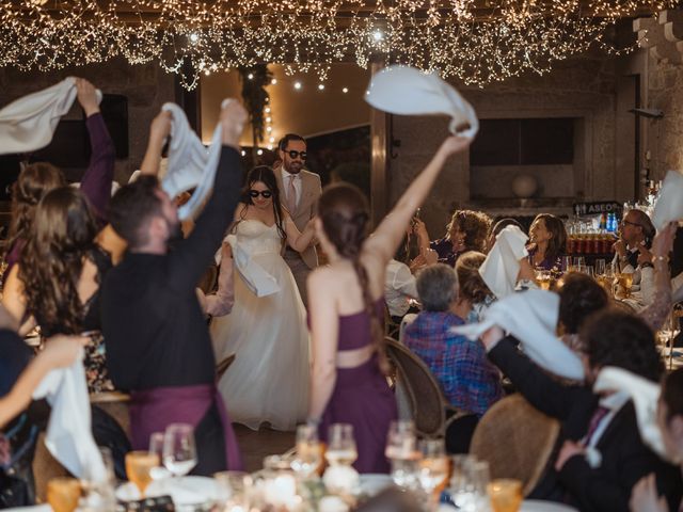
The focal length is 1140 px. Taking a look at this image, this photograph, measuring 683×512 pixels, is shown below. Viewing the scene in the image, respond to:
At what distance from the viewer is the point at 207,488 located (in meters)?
2.79

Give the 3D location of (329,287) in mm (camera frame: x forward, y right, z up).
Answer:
(3305, -36, -92)

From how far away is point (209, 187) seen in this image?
11.1ft

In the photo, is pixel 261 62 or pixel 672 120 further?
pixel 261 62

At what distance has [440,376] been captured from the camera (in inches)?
187

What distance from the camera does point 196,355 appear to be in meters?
3.15

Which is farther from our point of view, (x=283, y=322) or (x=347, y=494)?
(x=283, y=322)

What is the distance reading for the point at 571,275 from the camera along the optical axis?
3725 millimetres

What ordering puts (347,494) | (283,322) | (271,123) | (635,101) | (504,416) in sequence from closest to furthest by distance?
(347,494) → (504,416) → (283,322) → (635,101) → (271,123)

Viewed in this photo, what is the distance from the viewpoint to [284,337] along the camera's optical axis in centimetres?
672

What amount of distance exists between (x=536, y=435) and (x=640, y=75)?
422 inches

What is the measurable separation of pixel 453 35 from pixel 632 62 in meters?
2.32

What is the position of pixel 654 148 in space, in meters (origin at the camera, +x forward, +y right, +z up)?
(12.04, 3.32, 1.14)

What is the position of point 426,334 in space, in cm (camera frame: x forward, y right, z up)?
(468, 35, -32)

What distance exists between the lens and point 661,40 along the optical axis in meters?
10.8

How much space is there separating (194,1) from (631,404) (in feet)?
26.9

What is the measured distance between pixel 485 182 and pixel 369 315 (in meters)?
12.0

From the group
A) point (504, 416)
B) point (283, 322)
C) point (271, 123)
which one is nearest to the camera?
point (504, 416)

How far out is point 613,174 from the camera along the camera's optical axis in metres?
14.2

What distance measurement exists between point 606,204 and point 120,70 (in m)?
6.12

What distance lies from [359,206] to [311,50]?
10.7 meters

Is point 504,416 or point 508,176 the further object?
point 508,176

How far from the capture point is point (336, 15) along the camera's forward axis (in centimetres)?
1180
